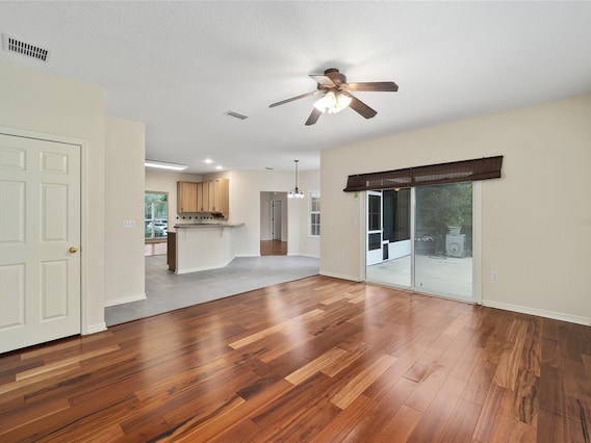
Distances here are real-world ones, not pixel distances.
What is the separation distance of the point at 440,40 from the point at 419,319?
3.04 metres

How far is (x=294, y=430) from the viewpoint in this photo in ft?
5.58

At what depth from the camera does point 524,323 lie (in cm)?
350

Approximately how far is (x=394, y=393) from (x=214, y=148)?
5.41 meters

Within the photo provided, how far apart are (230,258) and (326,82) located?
6.06 m

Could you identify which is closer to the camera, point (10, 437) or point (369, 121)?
point (10, 437)

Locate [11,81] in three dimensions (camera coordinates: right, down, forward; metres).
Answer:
(-2.72, -1.34, 2.47)

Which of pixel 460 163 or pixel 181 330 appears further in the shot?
pixel 460 163

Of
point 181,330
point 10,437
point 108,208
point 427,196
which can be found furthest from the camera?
point 427,196

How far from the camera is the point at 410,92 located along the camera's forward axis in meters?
3.26

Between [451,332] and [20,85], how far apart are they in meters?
5.19

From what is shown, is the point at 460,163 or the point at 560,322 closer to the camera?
the point at 560,322

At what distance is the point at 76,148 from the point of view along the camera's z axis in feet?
9.37

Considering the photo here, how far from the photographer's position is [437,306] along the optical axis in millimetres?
4105

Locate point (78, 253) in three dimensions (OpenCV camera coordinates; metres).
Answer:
(-2.38, 0.35, 2.87)

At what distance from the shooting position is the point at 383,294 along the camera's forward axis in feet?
15.2

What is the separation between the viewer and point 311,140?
535 cm

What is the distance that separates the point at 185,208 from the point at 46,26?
311 inches

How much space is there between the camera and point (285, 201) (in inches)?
489

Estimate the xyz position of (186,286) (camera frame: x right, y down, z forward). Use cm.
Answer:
(-200, 119, 490)

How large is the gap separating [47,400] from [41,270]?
53.3 inches

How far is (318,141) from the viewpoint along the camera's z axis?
17.8ft

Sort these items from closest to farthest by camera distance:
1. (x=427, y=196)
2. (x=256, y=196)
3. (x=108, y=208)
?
(x=108, y=208)
(x=427, y=196)
(x=256, y=196)
